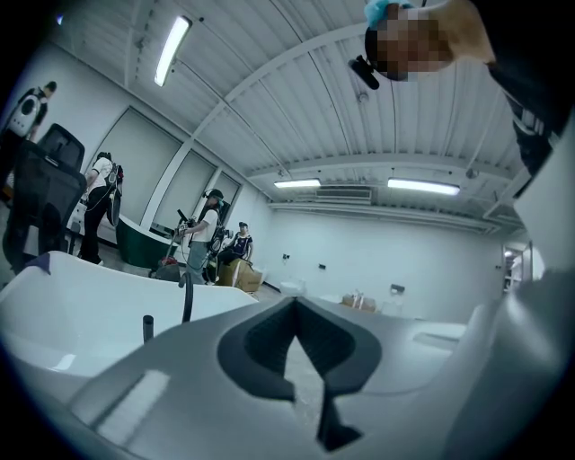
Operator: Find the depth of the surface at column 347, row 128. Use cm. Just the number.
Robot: 146
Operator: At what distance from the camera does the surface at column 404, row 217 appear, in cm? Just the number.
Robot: 236
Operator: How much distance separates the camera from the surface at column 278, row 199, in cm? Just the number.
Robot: 419
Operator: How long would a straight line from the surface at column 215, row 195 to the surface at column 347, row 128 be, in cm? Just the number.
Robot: 194
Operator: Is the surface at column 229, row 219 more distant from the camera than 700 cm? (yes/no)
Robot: no
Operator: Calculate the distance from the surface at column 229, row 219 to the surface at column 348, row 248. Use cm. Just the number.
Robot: 290
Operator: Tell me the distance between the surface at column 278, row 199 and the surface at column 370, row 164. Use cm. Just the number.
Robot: 293
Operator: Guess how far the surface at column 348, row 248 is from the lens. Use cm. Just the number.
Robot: 289
